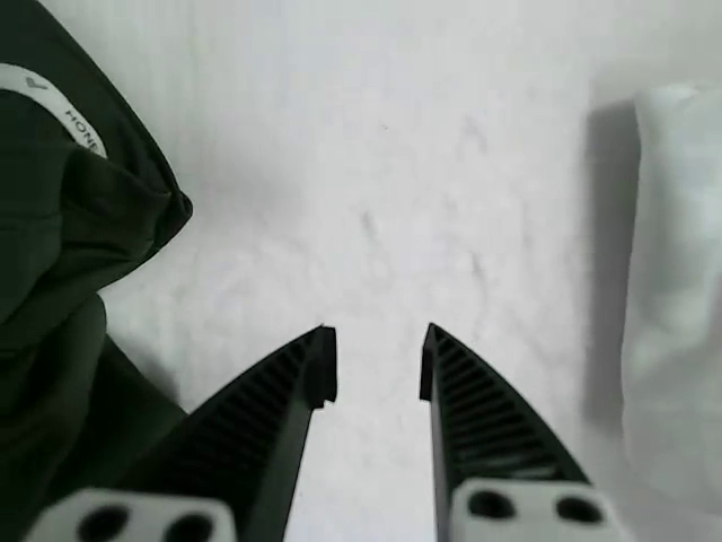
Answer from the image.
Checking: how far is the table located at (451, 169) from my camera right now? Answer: approximately 16.7 centimeters
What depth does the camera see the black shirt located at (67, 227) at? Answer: approximately 15.6 centimeters
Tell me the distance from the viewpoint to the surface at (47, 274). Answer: approximately 15.3 centimeters
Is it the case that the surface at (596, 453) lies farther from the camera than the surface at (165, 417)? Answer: yes
